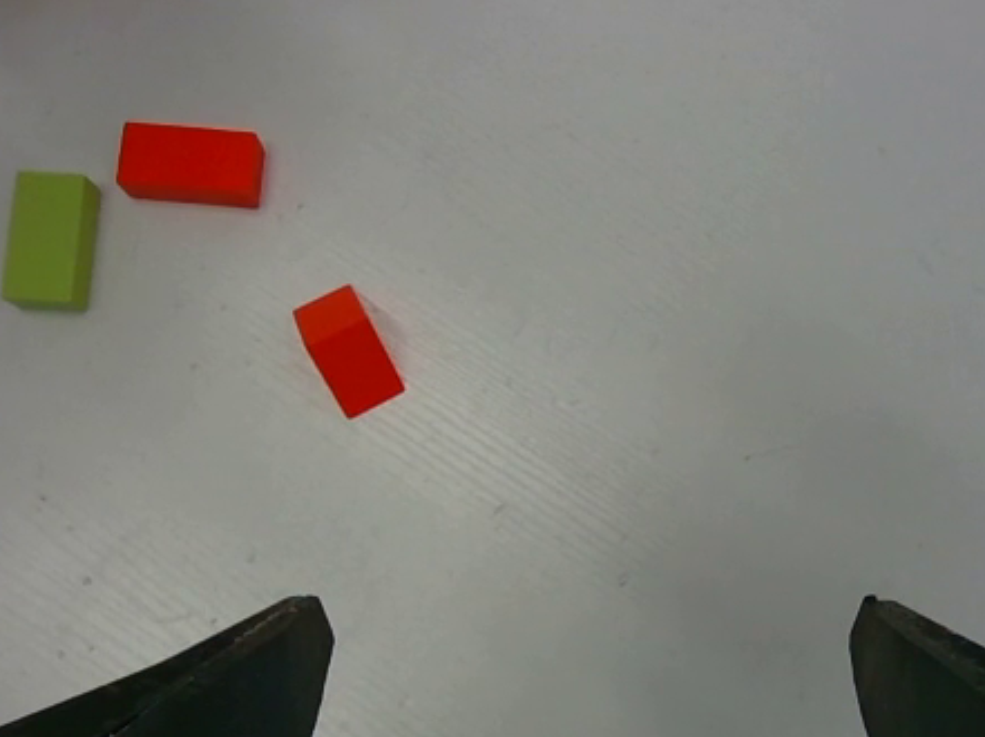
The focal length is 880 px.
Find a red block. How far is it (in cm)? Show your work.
Position in the image: (193, 164)
Endpoints: (120, 158), (262, 170)
Size in the image = √((262 − 120)² + (170 − 158)²) = 143 px
Actual size ≈ 5.3 cm
Depth = focal length × actual size / size in the image = 880 × 5.3 / 143 = 32.6 cm
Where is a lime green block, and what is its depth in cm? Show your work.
Position in the image: (52, 206)
Endpoints: (44, 307), (59, 174)
Size in the image = √((59 − 44)² + (307 − 174)²) = 134 px
Actual size ≈ 5.1 cm
Depth = focal length × actual size / size in the image = 880 × 5.1 / 134 = 33.5 cm
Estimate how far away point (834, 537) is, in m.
0.34
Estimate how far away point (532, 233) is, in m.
0.35
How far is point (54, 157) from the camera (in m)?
0.34
